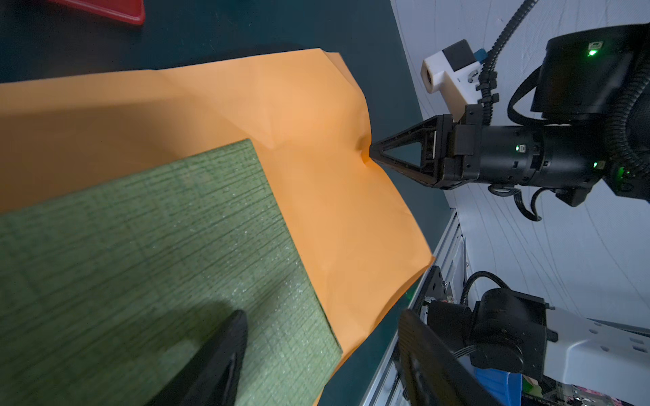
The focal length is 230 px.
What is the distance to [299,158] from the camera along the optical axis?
0.724ft

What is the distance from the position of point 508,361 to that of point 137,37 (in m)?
0.456

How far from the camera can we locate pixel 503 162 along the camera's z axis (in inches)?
8.22

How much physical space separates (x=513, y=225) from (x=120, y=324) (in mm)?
643

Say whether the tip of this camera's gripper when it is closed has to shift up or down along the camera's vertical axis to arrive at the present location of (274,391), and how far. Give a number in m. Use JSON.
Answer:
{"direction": "down", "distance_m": 0.030}

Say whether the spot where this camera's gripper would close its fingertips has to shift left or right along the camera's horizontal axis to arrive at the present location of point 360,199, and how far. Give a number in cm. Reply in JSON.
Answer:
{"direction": "right", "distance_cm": 4.6}

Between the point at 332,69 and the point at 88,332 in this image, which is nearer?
the point at 88,332

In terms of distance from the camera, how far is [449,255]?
18.98 inches

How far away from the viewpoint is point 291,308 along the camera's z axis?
111 mm

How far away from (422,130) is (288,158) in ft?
0.471

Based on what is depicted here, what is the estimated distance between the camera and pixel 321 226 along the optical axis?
9.00 inches

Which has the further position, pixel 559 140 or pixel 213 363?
pixel 559 140

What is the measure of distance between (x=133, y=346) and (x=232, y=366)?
32 millimetres

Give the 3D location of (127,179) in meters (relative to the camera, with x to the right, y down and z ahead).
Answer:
(-0.064, -0.005, 0.074)

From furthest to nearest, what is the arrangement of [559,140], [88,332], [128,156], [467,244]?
[467,244] → [559,140] → [128,156] → [88,332]

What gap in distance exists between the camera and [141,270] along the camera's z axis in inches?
2.95

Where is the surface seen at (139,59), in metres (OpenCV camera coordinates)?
(-0.114, -0.079, 0.141)

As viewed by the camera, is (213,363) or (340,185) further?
(340,185)

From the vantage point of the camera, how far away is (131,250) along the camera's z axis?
0.241ft

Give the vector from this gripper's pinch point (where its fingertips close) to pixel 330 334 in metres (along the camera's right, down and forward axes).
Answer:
(0.005, 0.020, 0.031)

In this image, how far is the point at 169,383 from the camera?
0.208 ft

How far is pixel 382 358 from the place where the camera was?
10.96 inches

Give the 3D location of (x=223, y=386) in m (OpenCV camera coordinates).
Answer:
(-0.034, 0.061, 0.077)

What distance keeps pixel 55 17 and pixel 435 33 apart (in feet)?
1.736

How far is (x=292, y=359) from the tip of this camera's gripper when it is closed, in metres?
0.029

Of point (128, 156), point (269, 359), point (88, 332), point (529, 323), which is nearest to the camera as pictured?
point (88, 332)

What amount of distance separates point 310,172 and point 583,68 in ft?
0.758
